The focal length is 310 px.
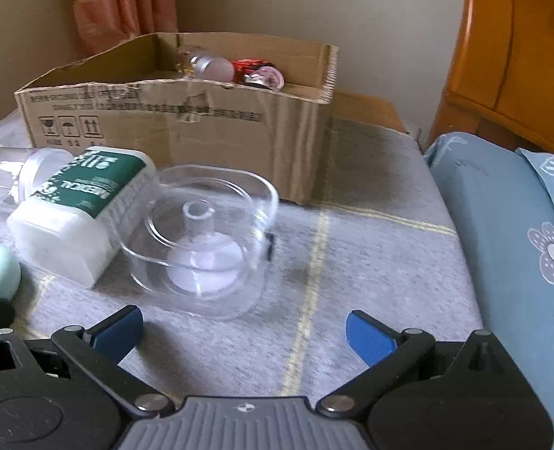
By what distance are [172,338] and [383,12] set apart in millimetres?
861

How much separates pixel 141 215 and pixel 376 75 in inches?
31.83

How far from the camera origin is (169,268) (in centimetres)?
16.1

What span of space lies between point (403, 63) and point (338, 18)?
0.682 ft

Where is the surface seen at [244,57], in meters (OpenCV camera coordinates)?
(-0.038, -0.217, 0.367)

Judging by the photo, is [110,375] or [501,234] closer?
[110,375]

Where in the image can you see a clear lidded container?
(206, 239)

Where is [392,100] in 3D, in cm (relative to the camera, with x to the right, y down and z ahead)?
(33.2, -35.2, 80.9)

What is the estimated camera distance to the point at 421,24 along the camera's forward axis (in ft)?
2.096

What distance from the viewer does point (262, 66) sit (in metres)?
0.332

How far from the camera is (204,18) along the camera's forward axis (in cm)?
76.5

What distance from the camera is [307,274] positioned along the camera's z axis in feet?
0.569

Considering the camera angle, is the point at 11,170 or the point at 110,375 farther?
the point at 11,170

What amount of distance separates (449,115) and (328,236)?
0.611 metres

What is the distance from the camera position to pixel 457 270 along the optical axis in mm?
185

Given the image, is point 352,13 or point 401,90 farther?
point 401,90

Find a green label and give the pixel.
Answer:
(95, 182)

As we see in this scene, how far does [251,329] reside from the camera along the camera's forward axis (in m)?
0.145

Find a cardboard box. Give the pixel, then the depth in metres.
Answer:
[180, 116], 0.179 metres

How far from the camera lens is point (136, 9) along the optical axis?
0.511 meters

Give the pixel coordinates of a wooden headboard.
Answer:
(524, 48)
